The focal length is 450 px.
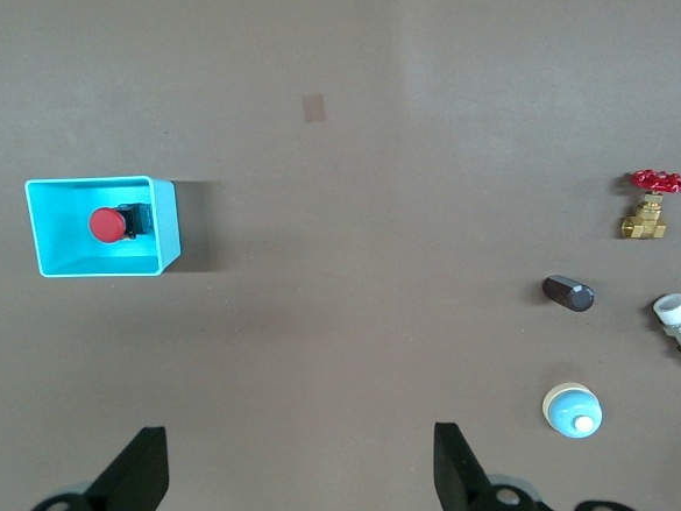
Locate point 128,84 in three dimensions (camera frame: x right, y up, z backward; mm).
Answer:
(-245, 198, -519)

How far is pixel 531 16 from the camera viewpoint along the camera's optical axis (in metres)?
0.480

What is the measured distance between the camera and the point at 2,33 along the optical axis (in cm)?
51.5

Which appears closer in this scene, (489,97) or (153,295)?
(489,97)

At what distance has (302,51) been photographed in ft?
1.642

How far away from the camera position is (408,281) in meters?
0.544

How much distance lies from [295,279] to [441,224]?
187 millimetres

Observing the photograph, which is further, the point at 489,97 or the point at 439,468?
the point at 489,97

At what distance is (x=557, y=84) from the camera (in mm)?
492

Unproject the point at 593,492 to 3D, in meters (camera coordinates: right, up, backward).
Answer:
(0.330, -0.311, -0.584)

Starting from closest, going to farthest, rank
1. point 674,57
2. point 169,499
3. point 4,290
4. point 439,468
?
point 439,468, point 674,57, point 4,290, point 169,499

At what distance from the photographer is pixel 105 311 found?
0.576 m

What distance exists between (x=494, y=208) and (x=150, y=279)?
0.427 meters

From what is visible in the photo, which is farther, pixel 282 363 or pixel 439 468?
pixel 282 363

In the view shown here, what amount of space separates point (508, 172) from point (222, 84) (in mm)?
338

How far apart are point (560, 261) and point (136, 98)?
1.736 feet

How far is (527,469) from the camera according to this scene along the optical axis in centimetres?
58.3

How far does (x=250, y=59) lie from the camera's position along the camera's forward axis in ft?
1.658

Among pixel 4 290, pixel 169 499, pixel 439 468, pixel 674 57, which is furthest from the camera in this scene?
pixel 169 499

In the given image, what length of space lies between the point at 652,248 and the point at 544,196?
140 mm

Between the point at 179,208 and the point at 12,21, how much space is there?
0.281 meters

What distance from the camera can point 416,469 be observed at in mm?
593

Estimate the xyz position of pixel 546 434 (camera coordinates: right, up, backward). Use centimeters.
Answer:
(26.3, -22.9, -57.2)
